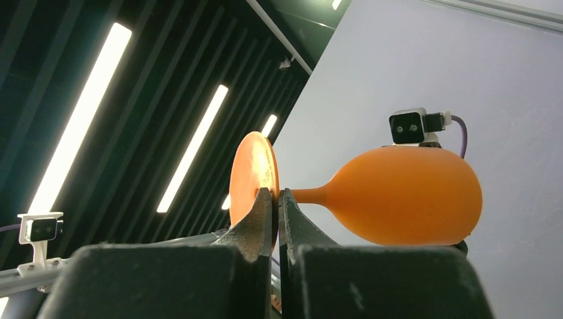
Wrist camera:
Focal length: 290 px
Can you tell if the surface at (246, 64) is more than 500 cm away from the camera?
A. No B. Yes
A. No

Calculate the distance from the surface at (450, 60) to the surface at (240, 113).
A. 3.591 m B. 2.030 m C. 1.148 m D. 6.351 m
B. 2.030 m

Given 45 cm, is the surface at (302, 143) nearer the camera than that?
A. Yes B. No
B. No

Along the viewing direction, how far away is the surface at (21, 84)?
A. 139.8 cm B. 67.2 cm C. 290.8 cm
A. 139.8 cm

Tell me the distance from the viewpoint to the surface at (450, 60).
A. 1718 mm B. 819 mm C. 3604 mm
B. 819 mm

